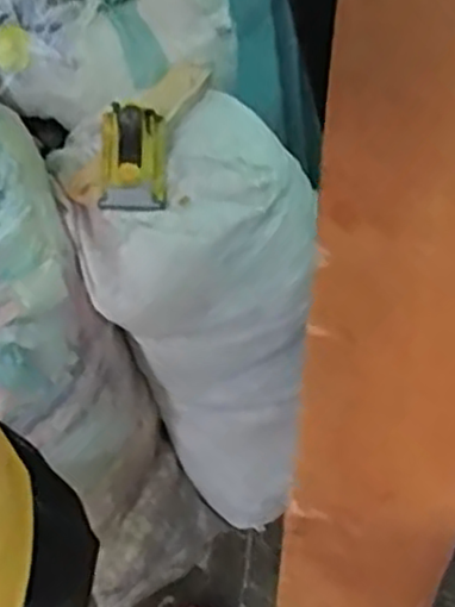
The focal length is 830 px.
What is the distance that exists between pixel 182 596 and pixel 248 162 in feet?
2.515

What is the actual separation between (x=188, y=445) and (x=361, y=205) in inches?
38.05

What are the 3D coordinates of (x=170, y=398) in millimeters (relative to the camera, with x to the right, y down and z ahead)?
(-98, 169, 1470)

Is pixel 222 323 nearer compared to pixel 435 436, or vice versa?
pixel 435 436

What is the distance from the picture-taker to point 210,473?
1520mm

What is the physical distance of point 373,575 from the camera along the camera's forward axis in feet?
2.996

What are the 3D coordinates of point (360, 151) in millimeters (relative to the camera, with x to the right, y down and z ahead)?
(96, -105, 608)

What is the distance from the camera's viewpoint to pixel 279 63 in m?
1.855

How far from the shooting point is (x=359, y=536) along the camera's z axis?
2.856ft

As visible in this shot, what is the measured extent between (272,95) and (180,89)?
1.791 ft

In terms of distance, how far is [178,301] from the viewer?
1276 millimetres

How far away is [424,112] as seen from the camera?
567mm

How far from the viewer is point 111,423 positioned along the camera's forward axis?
4.262 feet

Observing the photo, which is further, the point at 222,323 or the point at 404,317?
the point at 222,323

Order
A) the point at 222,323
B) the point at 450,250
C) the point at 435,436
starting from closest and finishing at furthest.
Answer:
1. the point at 450,250
2. the point at 435,436
3. the point at 222,323

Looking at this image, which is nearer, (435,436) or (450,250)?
(450,250)

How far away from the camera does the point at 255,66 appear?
1.862m

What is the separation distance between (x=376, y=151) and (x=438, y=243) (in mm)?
83

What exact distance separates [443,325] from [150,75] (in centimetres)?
90.2

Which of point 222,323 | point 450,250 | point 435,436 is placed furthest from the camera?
point 222,323

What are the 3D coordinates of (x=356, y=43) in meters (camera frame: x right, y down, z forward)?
(0.085, -0.162, 0.560)

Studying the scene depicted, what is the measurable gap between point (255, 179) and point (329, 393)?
0.547 metres

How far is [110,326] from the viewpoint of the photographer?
127.8 centimetres
